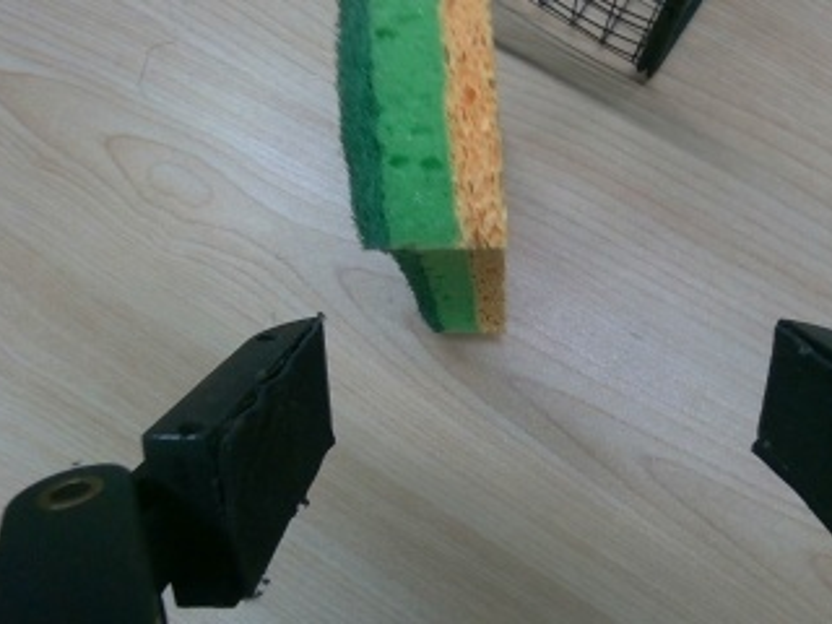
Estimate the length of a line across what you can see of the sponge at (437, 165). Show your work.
Real span ≈ 2.6 cm
Edge pixels: (350, 171), (503, 162)
Span in the image = √((503 − 350)² + (171 − 162)²) = 153 px
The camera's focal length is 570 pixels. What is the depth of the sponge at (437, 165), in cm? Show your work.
Depth = focal length × real span ÷ span in the image = 570 × 2.6 ÷ 153 = 9.7 cm
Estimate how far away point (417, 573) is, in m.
0.176
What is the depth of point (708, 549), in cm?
17.7
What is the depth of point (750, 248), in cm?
19.2
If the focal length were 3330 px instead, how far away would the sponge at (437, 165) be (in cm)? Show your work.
Depth = focal length × real span ÷ span in the image = 3330 × 2.6 ÷ 153 = 56.6 cm
